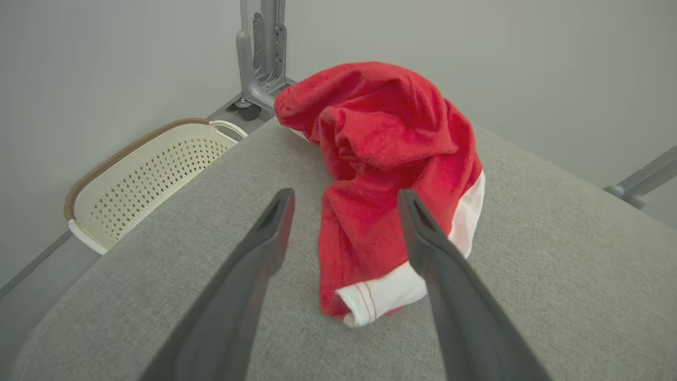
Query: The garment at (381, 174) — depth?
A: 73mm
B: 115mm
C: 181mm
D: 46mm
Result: C: 181mm
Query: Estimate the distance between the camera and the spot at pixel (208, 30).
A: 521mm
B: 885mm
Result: A: 521mm
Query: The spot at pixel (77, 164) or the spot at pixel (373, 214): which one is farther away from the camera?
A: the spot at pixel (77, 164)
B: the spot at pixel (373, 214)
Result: A: the spot at pixel (77, 164)
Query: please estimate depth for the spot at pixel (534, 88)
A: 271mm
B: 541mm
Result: B: 541mm
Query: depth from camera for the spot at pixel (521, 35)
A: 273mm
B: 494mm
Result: B: 494mm
